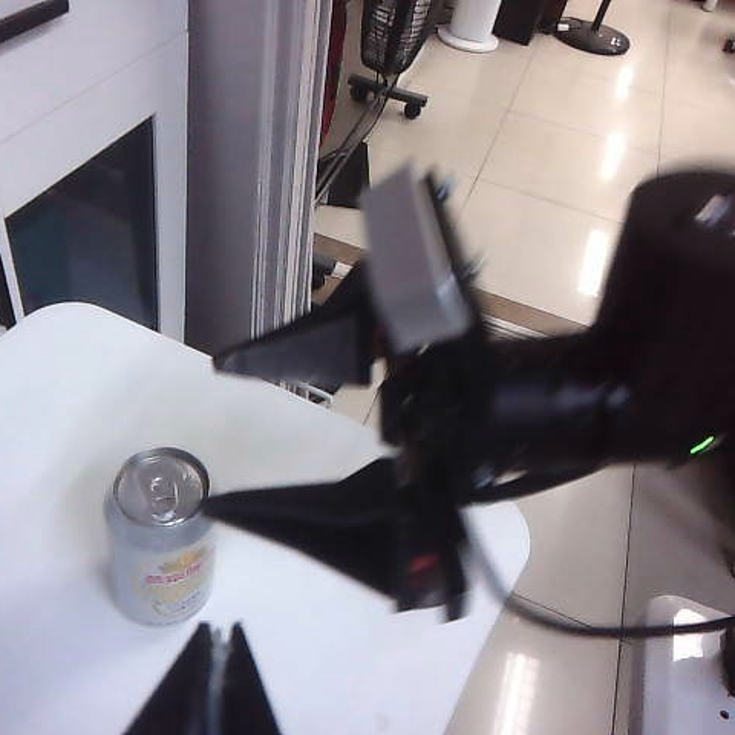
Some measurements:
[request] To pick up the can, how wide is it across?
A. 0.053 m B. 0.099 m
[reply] A.
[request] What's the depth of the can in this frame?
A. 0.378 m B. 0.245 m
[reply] A.
